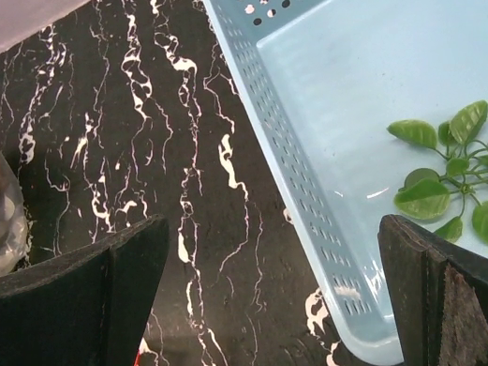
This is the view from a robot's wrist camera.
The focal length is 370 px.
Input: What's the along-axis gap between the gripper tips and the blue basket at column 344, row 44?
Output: 0.202 meters in the pointing direction.
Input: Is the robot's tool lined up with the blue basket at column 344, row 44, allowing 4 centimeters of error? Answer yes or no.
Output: No
